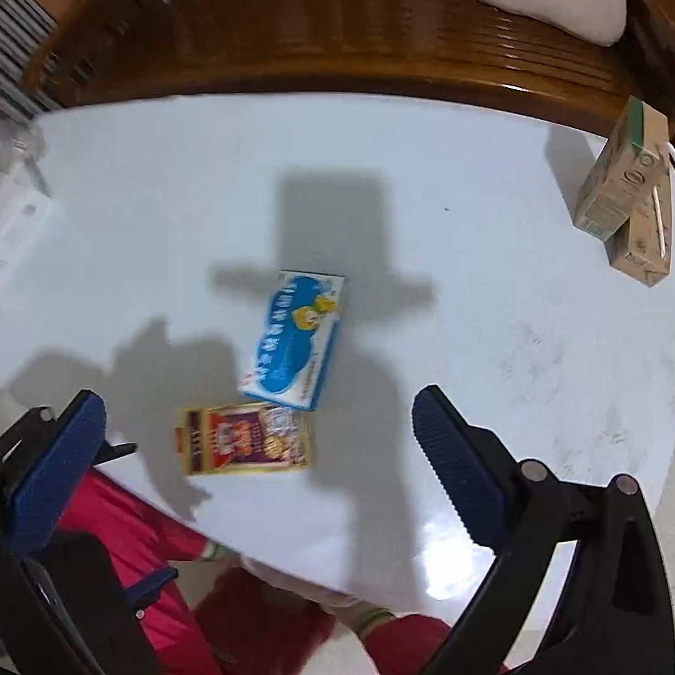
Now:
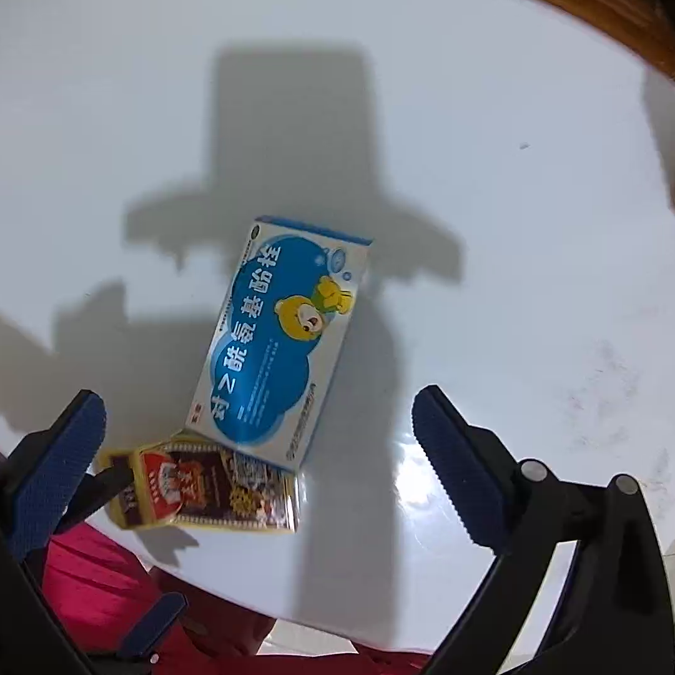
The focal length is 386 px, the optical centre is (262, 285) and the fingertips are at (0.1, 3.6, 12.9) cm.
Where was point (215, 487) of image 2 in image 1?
[256, 438]
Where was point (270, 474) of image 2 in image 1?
[294, 422]
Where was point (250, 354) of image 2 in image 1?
[280, 340]
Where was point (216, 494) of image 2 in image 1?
[257, 443]
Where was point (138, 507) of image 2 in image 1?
[202, 455]
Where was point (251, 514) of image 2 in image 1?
[279, 455]
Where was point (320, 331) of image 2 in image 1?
[318, 323]
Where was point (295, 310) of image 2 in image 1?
[303, 314]
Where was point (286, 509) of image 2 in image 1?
[304, 449]
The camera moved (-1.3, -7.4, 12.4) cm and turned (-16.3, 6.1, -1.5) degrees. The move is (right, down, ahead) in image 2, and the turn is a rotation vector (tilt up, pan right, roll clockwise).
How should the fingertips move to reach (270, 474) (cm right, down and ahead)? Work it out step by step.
Match in image 1: (294, 422)
Lens distortion: large, but it mostly cancels out here
Corrected for the turn = (294, 422) rotated by (16.3, -6.1, 1.5) degrees = (250, 307)
Shift in y = 307 - 474 = -167 px
Pixels from centre = 307 - 285 = 22 px
Depth = (focal length * move down - pixels from centre * move ahead) / shift = (386 * (-7.4) - 22 * 12.4) / (-167) = (-2856.4 - 272.8) / (-167) = -3129.2 / (-167) = 18.7 cm
Right of the camera ~ 0.4 cm
Down from the camera ~ 10.1 cm
From the fingertips = (right, down, depth) - fingertips = (0.4, 10.1, 18.7) - (0.1, 3.6, 12.9) = (0.3, 6.5, 5.8) cm
Between the fingers? no
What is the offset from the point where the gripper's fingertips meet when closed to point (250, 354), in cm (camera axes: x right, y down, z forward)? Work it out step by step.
Match in image 1: (280, 340)
Lens distortion: small
Corrected for the turn = (280, 340) rotated by (16.3, -6.1, 1.5) degrees = (239, 229)
Shift in y = 229 - 354 = -125 px
Pixels from centre = 229 - 285 = -56 px
Depth = (focal length * move down - pixels from centre * move ahead) / shift = (386 * (-7.4) - (-56) * 12.4) / (-125) = (-2856.4 - (-694.4)) / (-125) = -2162 / (-125) = 17.3 cm
Right of the camera = (x - centre x) * depth / focal length = (250 - 262) * 17.3 / 386 = -0.5 cm
Down from the camera = (y - centre y) * depth / focal length = (354 - 285) * 17.3 / 386 = 3.1 cm
From the fingertips = (right, down, depth) - fingertips = (-0.5, 3.1, 17.3) - (0.1, 3.6, 12.9) = (-0.6, -0.5, 4.4) cm
Between the fingers? no
